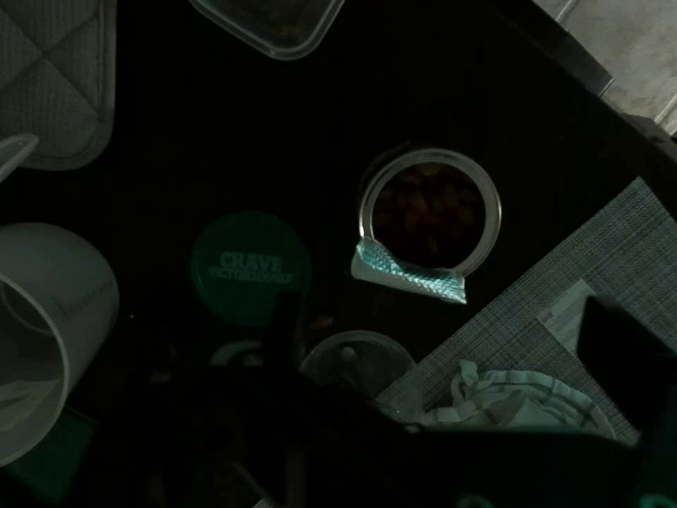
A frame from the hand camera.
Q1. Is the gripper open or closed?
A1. The gripper looks open, with its dark fingers spread apart.

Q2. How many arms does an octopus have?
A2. Eight arms

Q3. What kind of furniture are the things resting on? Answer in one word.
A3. Table

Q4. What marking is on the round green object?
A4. It has the words "CRAVE VICTORIOUSLY" printed on it in pale letters.

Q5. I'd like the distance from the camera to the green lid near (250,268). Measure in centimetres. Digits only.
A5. 37.8

